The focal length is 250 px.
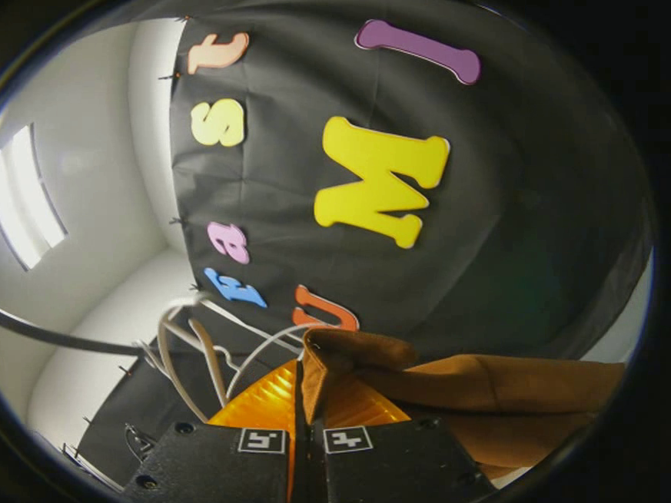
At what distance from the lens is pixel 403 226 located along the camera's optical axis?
0.695m

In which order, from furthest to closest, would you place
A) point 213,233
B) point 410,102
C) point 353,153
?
point 213,233, point 353,153, point 410,102

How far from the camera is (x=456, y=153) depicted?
50.5cm

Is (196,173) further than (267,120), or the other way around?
(196,173)

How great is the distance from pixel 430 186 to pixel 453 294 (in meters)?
0.414

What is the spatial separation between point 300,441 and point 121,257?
249.4cm

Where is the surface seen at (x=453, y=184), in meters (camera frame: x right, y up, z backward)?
(0.307, 0.196, -0.561)

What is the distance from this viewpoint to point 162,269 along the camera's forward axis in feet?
6.359

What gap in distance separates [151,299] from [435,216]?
2220 mm

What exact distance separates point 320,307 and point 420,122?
908 millimetres

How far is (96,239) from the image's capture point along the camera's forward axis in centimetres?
129.6

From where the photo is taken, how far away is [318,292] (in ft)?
3.340

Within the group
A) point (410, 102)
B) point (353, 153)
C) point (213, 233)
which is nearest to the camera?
point (410, 102)

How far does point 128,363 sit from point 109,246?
1.191 m

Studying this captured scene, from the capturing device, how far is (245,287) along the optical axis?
3.974ft

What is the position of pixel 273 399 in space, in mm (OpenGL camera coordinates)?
(-26, -74, -88)

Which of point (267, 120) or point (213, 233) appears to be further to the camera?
point (213, 233)

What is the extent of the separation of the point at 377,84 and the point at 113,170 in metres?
1.980

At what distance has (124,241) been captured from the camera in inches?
63.83

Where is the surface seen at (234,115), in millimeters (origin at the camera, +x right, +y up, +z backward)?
(-295, 492, -614)

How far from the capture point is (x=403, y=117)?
0.495 meters

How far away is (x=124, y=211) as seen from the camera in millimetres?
1501

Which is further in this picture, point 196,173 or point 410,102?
point 196,173
